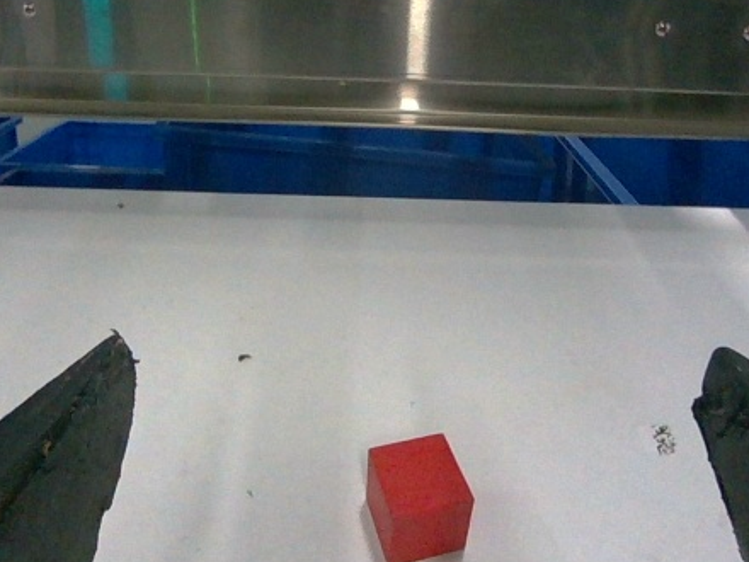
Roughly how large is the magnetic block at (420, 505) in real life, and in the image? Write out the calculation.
Actual span ≈ 4.7 cm
Opposite edges: (405, 442), (434, 558)
Apparent span = √((434 - 405)² + (558 - 442)²) = 120 px
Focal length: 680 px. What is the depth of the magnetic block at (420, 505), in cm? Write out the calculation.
Depth = focal length · actual span / apparent span = 680 · 4.7 / 120 = 26.6 cm
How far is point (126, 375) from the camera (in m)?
0.098
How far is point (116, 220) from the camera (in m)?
0.508
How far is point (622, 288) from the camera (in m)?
0.456
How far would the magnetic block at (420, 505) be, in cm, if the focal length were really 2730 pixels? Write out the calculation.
Depth = focal length · actual span / apparent span = 2730 · 4.7 / 120 = 106.9 cm
